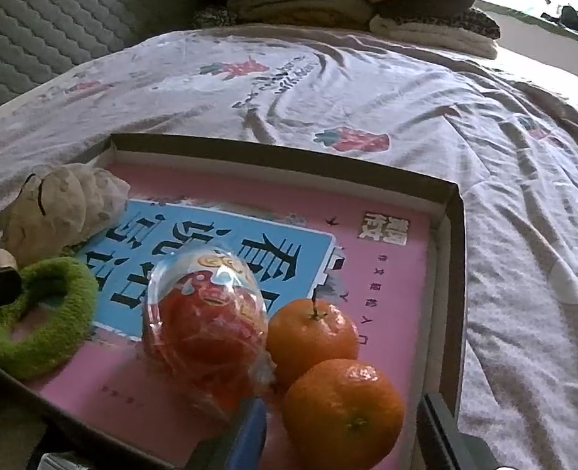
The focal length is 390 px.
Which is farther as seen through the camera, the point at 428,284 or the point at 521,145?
the point at 521,145

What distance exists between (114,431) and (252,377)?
0.226 ft

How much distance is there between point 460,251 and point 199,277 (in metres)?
0.14

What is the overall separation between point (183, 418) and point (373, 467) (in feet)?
0.26

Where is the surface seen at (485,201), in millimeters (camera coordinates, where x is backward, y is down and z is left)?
(-290, -33, -160)

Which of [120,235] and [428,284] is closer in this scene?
[428,284]

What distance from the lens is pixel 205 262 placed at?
14.1cm

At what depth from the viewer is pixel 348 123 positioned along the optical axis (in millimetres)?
403

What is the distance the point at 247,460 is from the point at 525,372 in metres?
0.15

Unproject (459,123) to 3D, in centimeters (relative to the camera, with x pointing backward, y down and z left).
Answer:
(-41.8, -14.1, -19.7)

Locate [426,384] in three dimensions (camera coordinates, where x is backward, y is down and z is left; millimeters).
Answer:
(-147, 63, -58)

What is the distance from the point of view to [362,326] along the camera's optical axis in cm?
18.2

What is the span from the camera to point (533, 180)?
1.046ft

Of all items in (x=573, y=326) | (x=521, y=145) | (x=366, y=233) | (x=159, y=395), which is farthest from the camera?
(x=521, y=145)

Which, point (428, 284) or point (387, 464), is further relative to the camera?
point (428, 284)

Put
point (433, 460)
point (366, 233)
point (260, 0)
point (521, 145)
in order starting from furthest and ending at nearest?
1. point (260, 0)
2. point (521, 145)
3. point (366, 233)
4. point (433, 460)

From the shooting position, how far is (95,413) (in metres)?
0.14

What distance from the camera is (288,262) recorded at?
22.1 cm

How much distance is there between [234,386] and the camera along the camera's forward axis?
0.12 metres

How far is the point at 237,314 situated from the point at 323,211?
0.485 feet

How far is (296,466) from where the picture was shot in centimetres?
12.3

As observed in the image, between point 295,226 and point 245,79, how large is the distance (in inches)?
13.75

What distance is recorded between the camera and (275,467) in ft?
0.41
